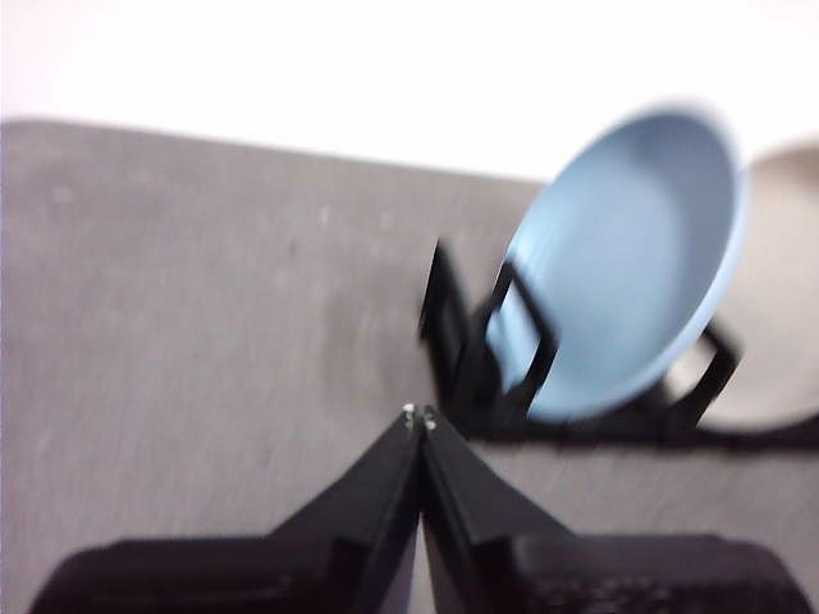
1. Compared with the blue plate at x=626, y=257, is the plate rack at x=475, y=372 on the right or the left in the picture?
Left.
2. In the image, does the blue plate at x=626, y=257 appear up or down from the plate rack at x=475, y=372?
Up.
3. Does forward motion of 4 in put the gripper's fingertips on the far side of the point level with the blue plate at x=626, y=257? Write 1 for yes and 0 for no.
0
